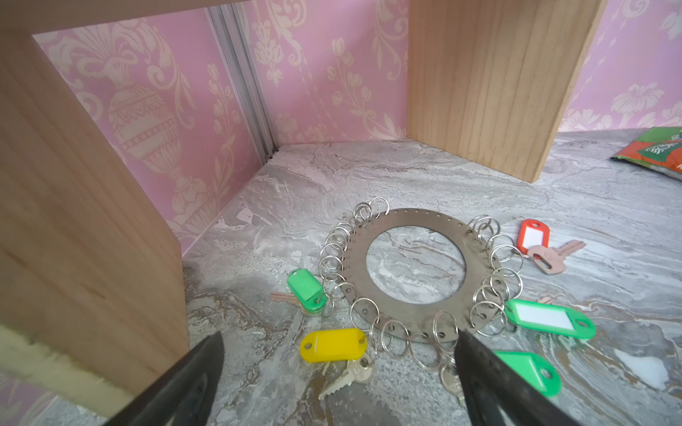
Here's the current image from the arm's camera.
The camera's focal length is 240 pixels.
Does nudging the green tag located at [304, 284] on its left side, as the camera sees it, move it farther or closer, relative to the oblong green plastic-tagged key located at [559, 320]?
Closer.
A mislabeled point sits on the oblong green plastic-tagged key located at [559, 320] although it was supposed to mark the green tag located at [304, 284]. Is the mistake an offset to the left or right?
Right.
